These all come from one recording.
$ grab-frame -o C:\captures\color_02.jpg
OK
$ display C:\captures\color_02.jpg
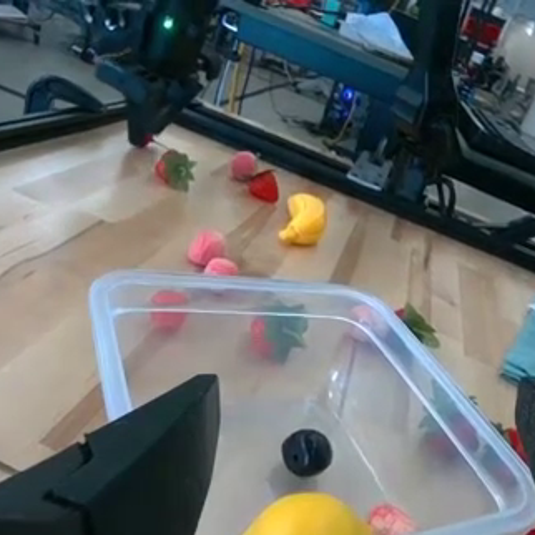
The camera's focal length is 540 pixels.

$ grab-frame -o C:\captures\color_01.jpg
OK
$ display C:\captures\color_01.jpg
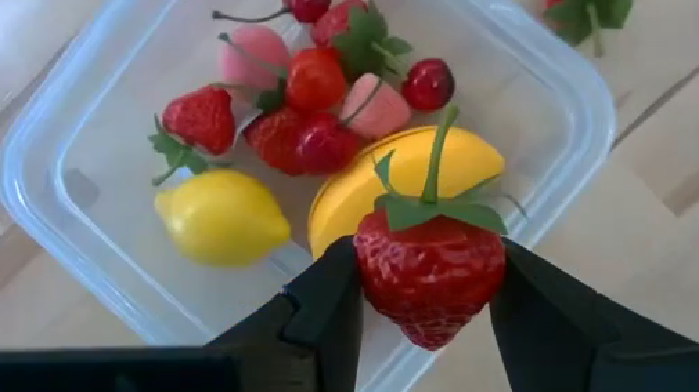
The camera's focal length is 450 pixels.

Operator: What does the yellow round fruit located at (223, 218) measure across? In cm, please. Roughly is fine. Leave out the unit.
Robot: 5
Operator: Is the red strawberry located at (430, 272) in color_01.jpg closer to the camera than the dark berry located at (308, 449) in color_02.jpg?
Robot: Yes
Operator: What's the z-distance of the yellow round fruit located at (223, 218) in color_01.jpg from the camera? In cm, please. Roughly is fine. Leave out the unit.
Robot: 19
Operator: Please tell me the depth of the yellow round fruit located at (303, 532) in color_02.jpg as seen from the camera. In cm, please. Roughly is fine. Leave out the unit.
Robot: 20
